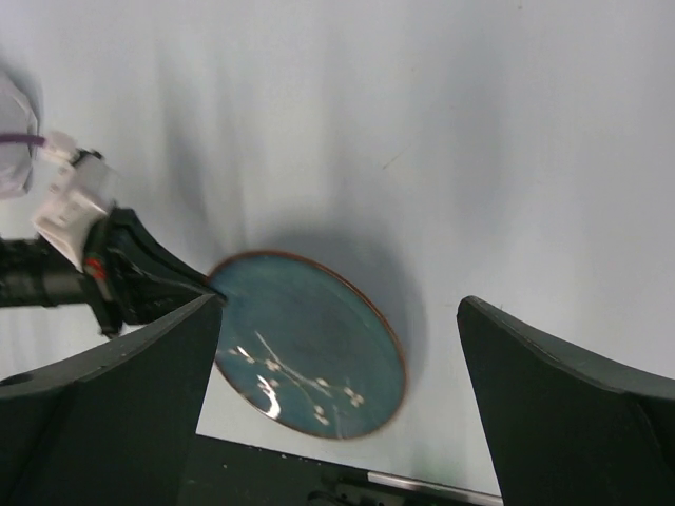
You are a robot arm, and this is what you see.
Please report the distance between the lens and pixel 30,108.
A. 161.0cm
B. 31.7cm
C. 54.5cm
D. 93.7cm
C.

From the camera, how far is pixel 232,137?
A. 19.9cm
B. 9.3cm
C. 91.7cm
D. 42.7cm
D.

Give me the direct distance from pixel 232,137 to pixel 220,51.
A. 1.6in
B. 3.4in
B.

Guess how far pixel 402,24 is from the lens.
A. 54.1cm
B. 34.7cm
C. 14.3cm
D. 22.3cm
B.

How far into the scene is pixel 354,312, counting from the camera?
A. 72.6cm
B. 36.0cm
B.

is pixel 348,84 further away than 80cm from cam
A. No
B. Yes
A.

